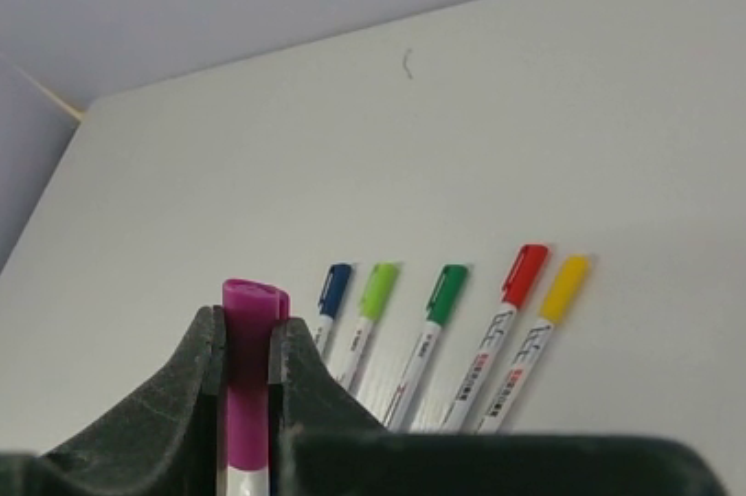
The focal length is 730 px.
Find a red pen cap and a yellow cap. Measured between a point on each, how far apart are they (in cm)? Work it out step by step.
Red pen cap: at (530, 259), depth ≈ 42.3 cm
Yellow cap: at (572, 274), depth ≈ 40.5 cm
Offset across the image ≈ 2.0 cm
Depth offset = 42.3 - 40.5 = 1.8 cm
Distance = √(offset across the image² + depth offset²) = √(2.0² + 1.8²) = 2.7 cm
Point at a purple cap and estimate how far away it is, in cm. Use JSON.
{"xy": [252, 305], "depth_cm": 14.3}
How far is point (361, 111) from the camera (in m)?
0.59
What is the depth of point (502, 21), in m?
0.55
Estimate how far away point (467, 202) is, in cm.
48.1
